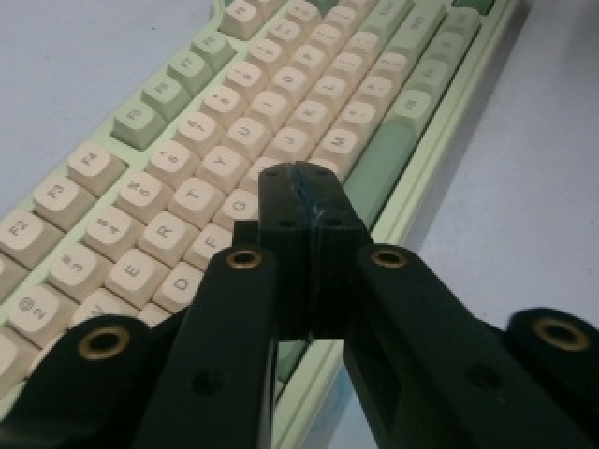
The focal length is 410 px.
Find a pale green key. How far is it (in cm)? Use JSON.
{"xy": [141, 124], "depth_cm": 17.6}
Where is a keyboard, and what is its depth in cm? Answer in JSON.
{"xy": [328, 83], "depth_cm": 19.0}
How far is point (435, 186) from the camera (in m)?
0.192
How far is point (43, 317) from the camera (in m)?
0.136
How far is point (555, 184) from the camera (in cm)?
18.7
